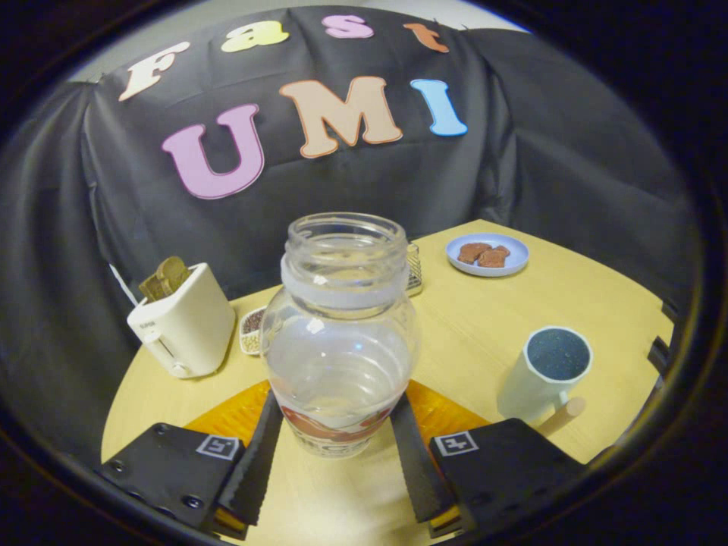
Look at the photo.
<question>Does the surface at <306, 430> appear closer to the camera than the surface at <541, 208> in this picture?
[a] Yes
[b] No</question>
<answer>[a] Yes</answer>
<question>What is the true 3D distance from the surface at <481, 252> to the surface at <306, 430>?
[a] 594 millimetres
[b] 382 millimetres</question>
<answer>[a] 594 millimetres</answer>
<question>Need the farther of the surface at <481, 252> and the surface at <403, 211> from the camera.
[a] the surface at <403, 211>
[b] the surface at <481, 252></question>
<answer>[a] the surface at <403, 211></answer>
